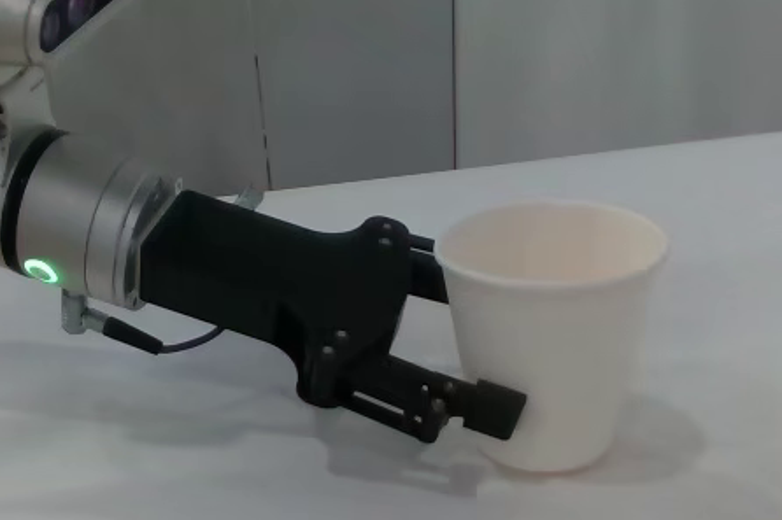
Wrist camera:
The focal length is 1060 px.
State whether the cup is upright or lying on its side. The cup is upright.
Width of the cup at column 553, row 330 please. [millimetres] About 64 mm.
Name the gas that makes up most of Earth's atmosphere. Nitrogen
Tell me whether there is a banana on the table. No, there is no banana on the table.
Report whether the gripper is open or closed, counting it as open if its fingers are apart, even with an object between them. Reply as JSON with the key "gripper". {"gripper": "open"}
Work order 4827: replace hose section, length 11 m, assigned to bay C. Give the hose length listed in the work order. The hose length listed is 11 m.
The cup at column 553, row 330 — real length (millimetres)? Looks like 101 mm.
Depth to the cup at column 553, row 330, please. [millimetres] 350 mm.
